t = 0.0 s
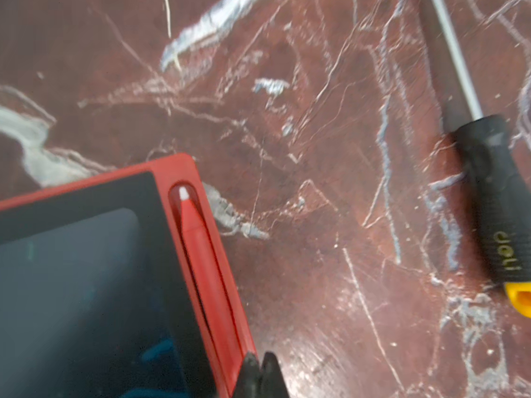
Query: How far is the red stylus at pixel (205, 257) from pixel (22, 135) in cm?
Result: Approx. 7.2 cm.
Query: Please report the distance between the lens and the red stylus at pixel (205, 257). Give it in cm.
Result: Approx. 11.3 cm.
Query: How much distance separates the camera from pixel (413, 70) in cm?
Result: Approx. 16.0 cm.
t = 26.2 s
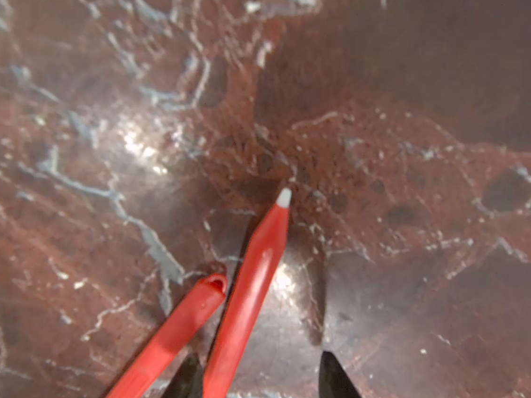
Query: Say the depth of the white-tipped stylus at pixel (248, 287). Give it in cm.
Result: Approx. 8.6 cm.
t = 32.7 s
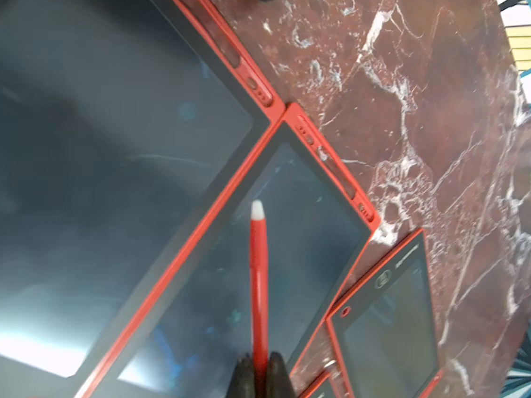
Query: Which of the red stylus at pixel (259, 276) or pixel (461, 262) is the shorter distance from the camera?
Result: The red stylus at pixel (259, 276).
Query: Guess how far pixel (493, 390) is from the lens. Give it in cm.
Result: Approx. 56.7 cm.
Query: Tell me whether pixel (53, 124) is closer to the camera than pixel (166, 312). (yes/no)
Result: Yes.
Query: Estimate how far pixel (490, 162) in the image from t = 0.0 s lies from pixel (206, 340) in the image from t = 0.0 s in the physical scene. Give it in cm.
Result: Approx. 14.3 cm.
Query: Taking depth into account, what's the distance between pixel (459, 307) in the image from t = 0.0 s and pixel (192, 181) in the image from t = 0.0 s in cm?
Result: Approx. 13.3 cm.
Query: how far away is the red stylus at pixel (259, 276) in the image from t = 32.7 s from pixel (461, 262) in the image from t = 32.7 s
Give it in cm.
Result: Approx. 41.9 cm.
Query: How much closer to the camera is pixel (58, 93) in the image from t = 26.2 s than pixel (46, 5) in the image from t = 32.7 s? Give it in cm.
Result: 6.8 cm.
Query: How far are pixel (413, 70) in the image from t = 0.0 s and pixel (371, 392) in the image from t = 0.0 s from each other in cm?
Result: Approx. 14.1 cm.
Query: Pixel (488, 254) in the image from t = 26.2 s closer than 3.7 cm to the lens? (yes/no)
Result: No.
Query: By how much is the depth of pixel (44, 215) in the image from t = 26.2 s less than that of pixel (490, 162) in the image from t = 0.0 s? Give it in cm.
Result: 6.8 cm.
